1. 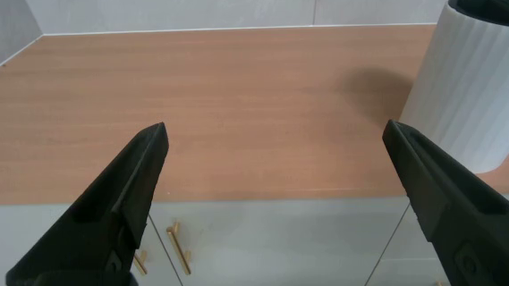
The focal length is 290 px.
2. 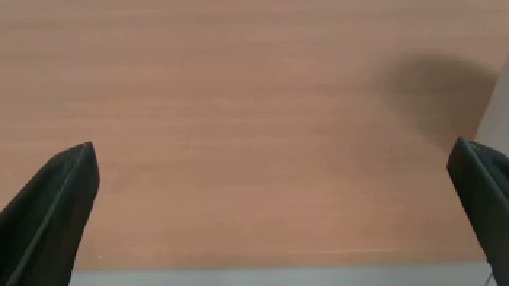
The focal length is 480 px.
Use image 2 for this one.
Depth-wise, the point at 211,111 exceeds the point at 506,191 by 443mm.
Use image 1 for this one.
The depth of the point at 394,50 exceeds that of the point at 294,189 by 317mm.
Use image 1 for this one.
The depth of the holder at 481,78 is 328mm.
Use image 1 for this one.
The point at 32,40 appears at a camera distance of 788mm.
